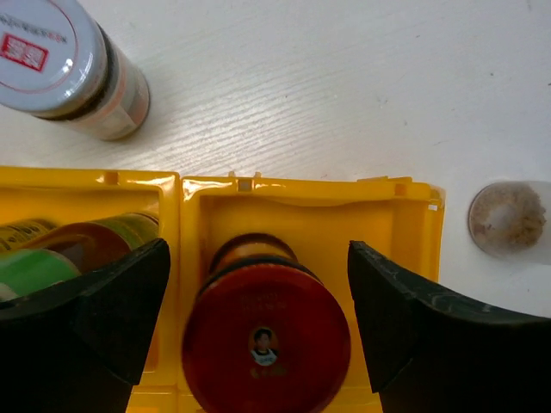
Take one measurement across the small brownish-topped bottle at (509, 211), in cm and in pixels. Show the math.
Real span ~ 6.5 cm
Edges: (509, 181), (509, 260)
Span in the image = 260 - 181 = 79 px
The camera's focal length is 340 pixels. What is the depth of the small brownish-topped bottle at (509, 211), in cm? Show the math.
Depth = focal length * real span / span in the image = 340 * 6.5 / 79 = 28.0 cm
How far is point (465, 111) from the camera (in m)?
0.27
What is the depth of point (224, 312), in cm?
12.7
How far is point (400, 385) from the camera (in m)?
0.09
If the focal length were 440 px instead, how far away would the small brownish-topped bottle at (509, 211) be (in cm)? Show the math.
Depth = focal length * real span / span in the image = 440 * 6.5 / 79 = 36.2 cm
